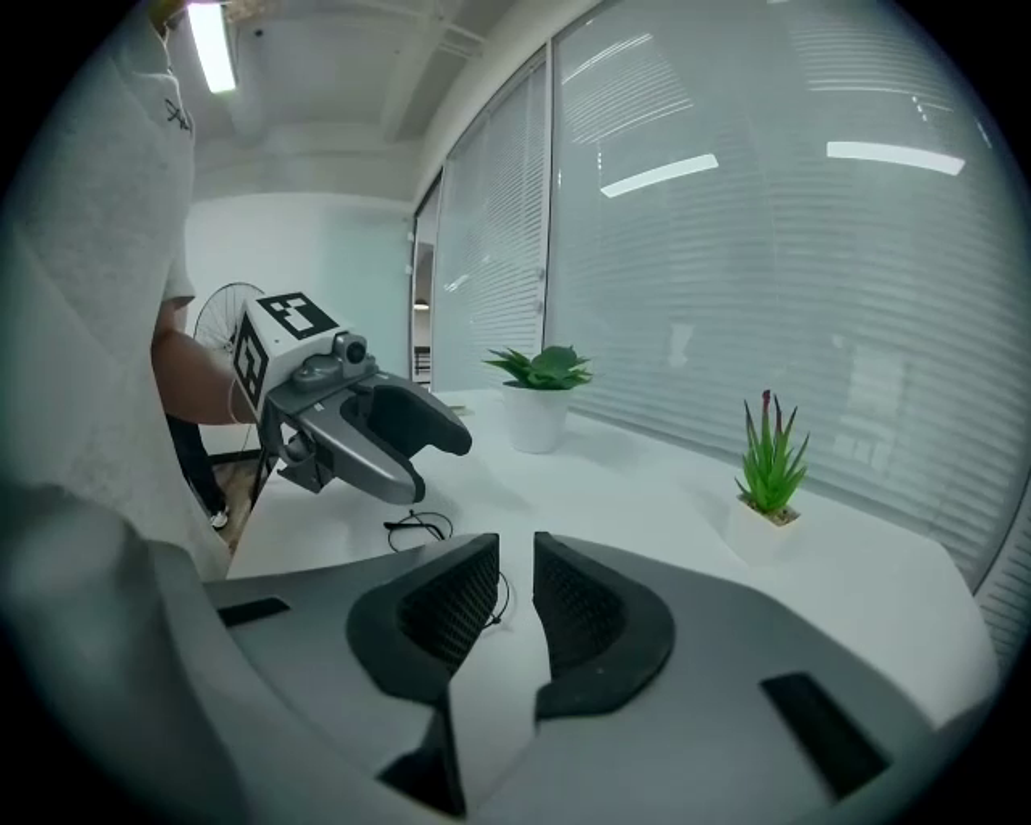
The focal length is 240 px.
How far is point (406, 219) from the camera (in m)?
1.935
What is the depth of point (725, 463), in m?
0.330
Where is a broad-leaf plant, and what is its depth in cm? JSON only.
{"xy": [538, 371], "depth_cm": 28.4}
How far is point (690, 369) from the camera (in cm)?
39.4
